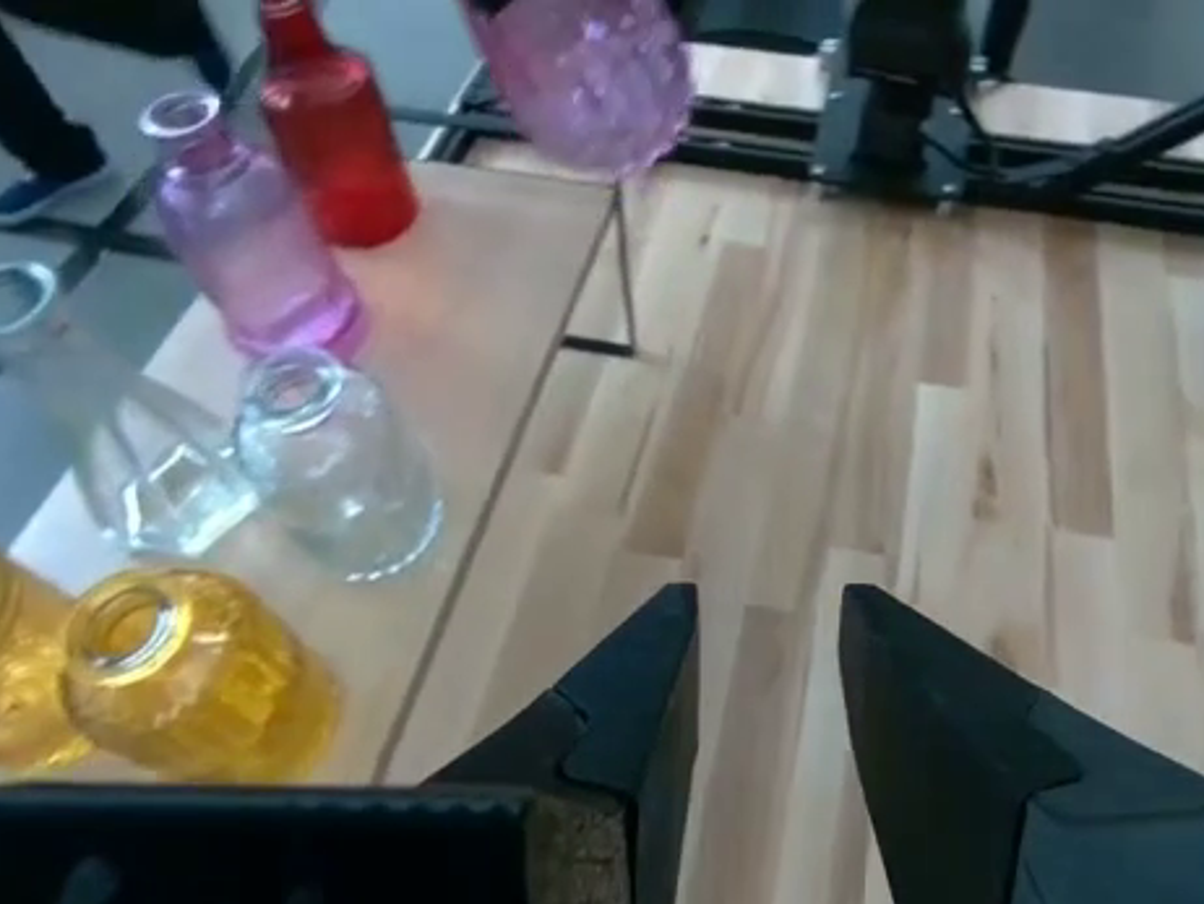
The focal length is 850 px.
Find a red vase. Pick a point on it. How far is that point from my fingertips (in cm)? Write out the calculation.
Where the fingertips would meet: at (782, 624), depth ≈ 11.0 cm
Red vase: at (319, 100), depth ≈ 40.4 cm
Ahead = object depth - fingertip depth = 40.4 - 11.0 = 29.4 cm
Right of the fingertips ≈ -19.6 cm
Down from the fingertips ≈ -20.1 cm
Straight-line distance = √(ahead² + right² + down²) = √(29.4² + (-19.6)² + (-20.1)²) = 40.7 cm
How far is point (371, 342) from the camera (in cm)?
43.2
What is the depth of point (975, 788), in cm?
6.7
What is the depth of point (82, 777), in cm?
31.3
